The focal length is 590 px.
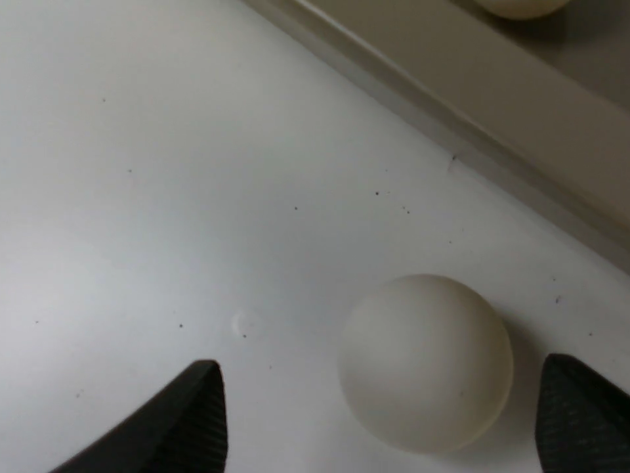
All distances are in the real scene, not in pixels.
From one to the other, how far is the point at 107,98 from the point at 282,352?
3.99 inches

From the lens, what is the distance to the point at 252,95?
19.2 cm

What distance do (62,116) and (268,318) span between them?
0.315 feet

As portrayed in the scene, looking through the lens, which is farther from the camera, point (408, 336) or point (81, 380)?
point (81, 380)

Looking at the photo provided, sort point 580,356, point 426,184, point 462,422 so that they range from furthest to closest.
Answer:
point 426,184 → point 580,356 → point 462,422

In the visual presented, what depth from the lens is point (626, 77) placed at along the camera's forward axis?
0.175 metres

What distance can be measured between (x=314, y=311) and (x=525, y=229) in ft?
0.212

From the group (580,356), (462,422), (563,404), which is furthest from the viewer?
(580,356)

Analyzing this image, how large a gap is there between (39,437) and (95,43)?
0.125m

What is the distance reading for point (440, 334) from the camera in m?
0.128

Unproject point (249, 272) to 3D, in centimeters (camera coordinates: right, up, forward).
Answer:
(-1.9, -1.1, 17.4)

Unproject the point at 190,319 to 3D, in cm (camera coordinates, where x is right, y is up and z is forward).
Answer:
(-3.5, -2.4, 17.2)

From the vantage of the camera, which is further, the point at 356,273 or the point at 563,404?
the point at 356,273

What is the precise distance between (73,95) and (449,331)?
14.5 centimetres

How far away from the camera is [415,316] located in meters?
0.131

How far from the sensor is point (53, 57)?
0.206 metres

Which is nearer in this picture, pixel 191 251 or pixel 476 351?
pixel 476 351

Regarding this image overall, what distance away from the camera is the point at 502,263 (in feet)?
0.541

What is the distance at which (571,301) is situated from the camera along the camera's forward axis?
159 mm

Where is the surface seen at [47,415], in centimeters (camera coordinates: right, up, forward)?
(-7.3, -4.9, 16.9)

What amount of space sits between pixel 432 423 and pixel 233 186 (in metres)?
0.094

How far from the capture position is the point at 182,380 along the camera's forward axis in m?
0.109

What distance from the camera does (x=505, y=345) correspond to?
5.11 inches
